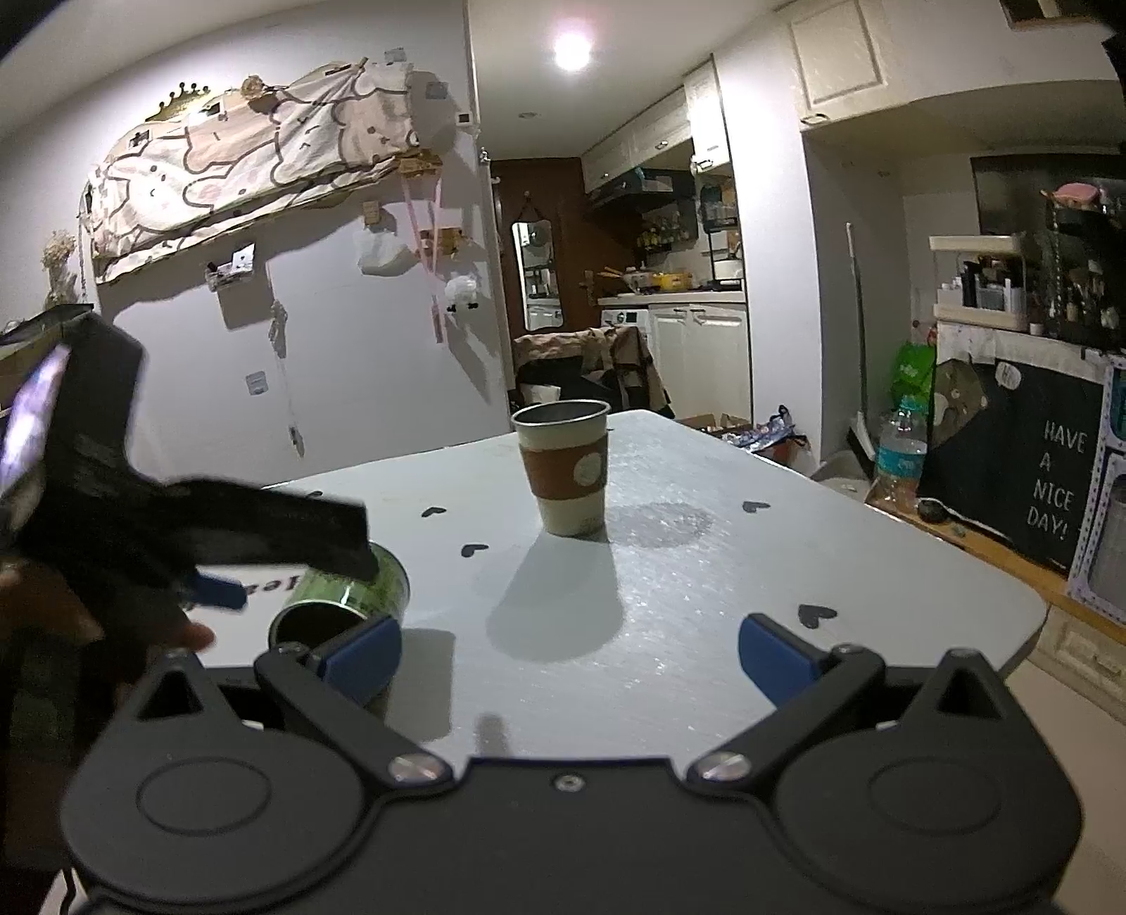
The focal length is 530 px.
Prompt: Someone wants to drag the green cup located at (345, 609) to the sleeved paper cup located at (567, 476). Do they drag it right or left in the picture?
1: left
2: right
Response: 2: right

Prompt: Please say whether the sleeved paper cup located at (567, 476) is narrow enough for gripper fingers that open to 4 cm.
1: Yes
2: No
Response: 2: No

Prompt: Suppose the green cup located at (345, 609) doesn't move. Would the sleeved paper cup located at (567, 476) have to travel farther from the camera or closer to the camera to reach it?
1: farther
2: closer
Response: 2: closer

